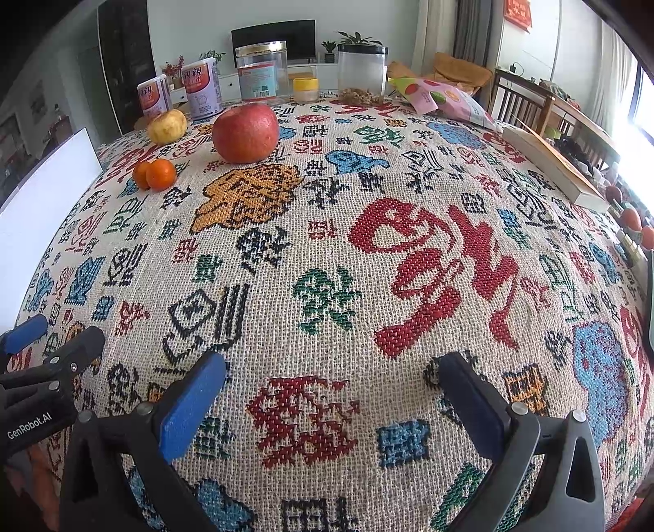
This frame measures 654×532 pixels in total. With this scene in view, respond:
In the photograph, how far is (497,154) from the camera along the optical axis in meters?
0.255

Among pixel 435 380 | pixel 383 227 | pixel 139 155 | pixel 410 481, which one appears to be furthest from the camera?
pixel 139 155

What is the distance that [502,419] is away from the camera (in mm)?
55

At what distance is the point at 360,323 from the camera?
11.9 centimetres

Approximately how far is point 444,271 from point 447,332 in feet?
0.134

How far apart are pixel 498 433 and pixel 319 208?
0.535ft

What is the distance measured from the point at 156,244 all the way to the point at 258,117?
0.443 feet

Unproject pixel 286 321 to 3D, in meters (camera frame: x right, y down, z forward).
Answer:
(-0.021, 0.019, 0.120)

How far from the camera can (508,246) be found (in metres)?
0.153

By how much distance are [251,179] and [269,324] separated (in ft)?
0.451

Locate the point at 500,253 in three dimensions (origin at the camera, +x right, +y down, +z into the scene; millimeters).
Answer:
(120, -20, 149)

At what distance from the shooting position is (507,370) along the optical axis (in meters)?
0.101

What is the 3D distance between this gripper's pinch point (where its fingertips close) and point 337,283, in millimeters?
36

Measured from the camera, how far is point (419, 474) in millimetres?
77

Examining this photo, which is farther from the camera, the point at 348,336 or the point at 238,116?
the point at 238,116

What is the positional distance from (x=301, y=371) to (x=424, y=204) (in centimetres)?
14.8

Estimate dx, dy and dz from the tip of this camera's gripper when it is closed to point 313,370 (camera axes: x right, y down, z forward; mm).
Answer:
(-9, 3, -23)

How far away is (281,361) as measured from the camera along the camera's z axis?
108 mm

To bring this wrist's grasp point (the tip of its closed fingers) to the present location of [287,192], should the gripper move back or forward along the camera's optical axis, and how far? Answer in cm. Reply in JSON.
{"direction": "forward", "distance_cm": 4.8}

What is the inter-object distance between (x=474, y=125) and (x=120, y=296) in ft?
1.765

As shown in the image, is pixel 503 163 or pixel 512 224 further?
pixel 503 163

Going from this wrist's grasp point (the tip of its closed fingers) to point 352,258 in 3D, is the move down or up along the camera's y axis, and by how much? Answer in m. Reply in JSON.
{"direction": "up", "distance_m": 0.049}

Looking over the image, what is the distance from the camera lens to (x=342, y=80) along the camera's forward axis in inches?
12.81

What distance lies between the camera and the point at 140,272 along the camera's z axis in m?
0.138

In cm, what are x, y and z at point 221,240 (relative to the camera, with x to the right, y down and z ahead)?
(-7.1, -2.7, 15.2)

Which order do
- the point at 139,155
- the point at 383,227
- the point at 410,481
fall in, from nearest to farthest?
the point at 410,481, the point at 383,227, the point at 139,155

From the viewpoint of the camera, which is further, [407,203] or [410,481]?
[407,203]
